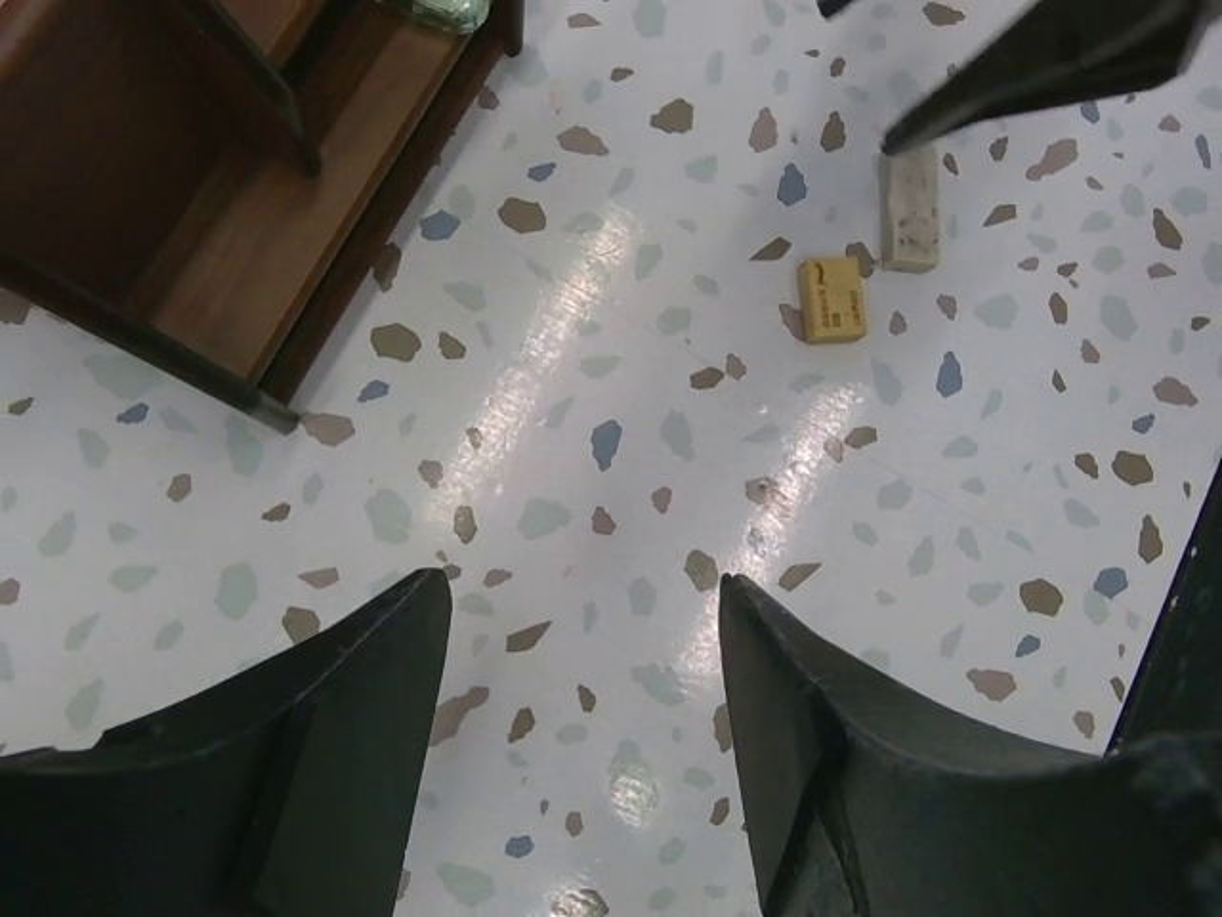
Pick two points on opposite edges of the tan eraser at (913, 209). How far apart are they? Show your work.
True size: about 2.2 cm
Edges: (884, 209), (936, 209)
Size in the image = 936 - 884 = 52 px
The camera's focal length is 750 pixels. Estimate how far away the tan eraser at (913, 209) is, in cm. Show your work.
Distance = focal length * true size / size in the image = 750 * 2.2 / 52 = 31.7 cm
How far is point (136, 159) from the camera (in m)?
0.205
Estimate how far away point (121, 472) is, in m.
0.264
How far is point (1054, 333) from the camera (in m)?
0.316
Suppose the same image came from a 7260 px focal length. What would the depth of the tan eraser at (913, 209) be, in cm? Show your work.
Distance = focal length * true size / size in the image = 7260 * 2.2 / 52 = 307.2 cm
